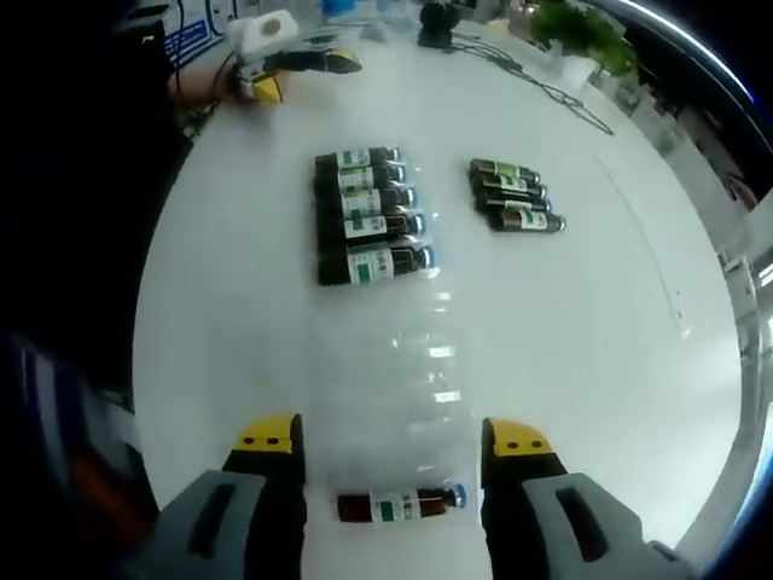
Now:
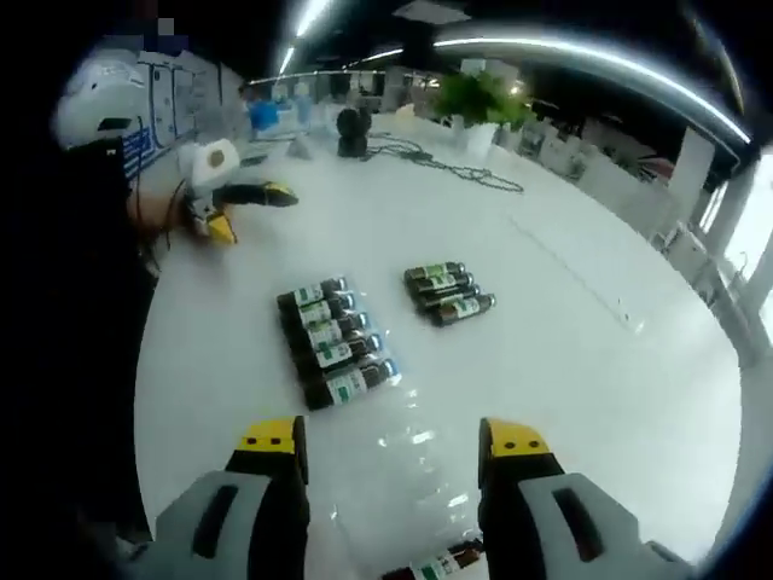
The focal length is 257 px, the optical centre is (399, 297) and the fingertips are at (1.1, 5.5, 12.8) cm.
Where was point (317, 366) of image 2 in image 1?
[341, 236]
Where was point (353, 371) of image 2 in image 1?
[382, 250]
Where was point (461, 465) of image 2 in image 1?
[473, 399]
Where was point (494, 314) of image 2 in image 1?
[560, 238]
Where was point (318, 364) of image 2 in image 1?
[344, 233]
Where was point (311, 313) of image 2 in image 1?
[351, 177]
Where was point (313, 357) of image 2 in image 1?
[340, 224]
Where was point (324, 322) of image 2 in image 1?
[364, 188]
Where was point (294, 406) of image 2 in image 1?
[305, 280]
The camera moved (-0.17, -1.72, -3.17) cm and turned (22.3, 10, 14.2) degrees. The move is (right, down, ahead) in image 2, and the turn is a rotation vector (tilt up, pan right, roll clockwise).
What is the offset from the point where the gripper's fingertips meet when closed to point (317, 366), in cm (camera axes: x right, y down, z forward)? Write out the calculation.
Same point in image 1: (341, 236)
Lens distortion: too large to triangulate
Depth ≈ 17.8 cm
Right of the camera ≈ -6.1 cm
Down from the camera ≈ 5.1 cm
Offset = (right, down, depth) - fingertips = (-6.1, 5.1, 17.8) - (1.1, 5.5, 12.8) = (-7.2, -0.4, 5.0) cm
Is that point where the fingertips would close? no
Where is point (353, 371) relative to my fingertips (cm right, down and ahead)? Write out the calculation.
Same point in image 1: (382, 250)
Lens distortion: too large to triangulate
Depth ≈ 17.6 cm
Right of the camera ≈ -3.3 cm
Down from the camera ≈ 5.3 cm
Offset = (right, down, depth) - fingertips = (-3.3, 5.3, 17.6) - (1.1, 5.5, 12.8) = (-4.4, -0.2, 4.8) cm
Is that point where the fingertips would close? no
